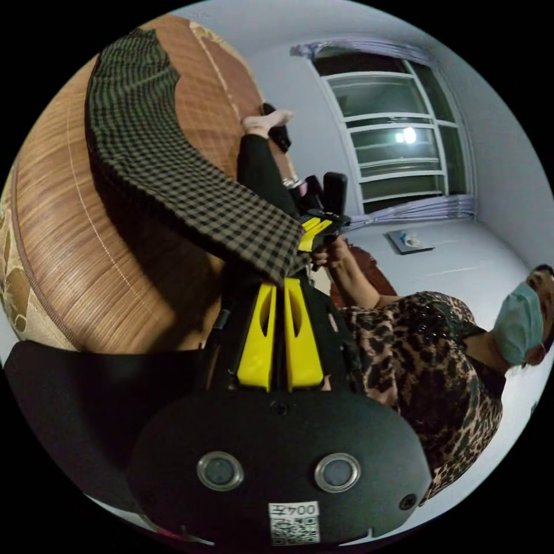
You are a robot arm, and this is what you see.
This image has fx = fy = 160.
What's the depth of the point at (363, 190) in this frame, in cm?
About 203.3 cm.
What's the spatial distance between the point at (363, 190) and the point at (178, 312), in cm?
About 270.4 cm.
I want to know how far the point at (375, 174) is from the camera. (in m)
About 1.835 m.
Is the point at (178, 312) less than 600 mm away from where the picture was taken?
Yes.
